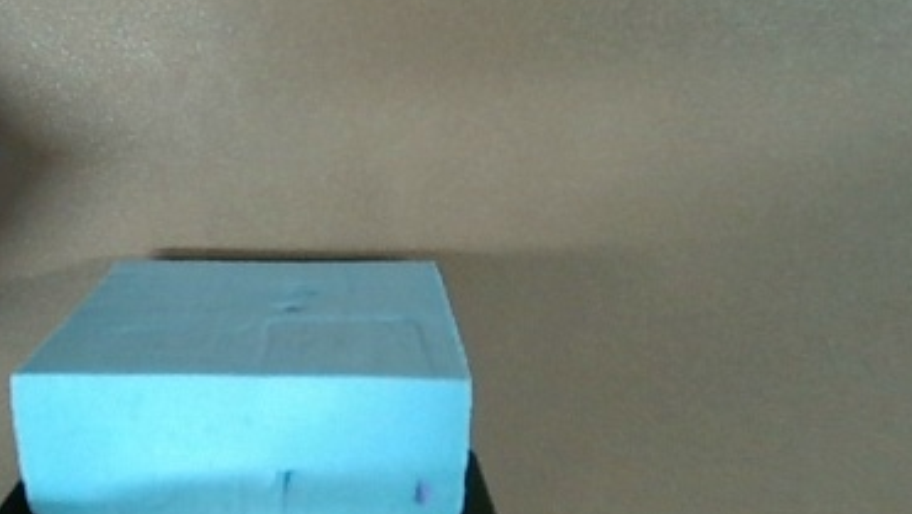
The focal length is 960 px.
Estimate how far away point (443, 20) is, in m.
0.18
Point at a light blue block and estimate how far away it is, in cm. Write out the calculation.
Position in the image: (244, 434)
Endpoints: (30, 504), (460, 504)
Span in the image = 460 - 30 = 430 px
Real span ~ 5.9 cm
Depth = focal length * real span / span in the image = 960 * 5.9 / 430 = 13.2 cm
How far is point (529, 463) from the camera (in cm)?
19.4
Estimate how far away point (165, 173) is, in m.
0.19
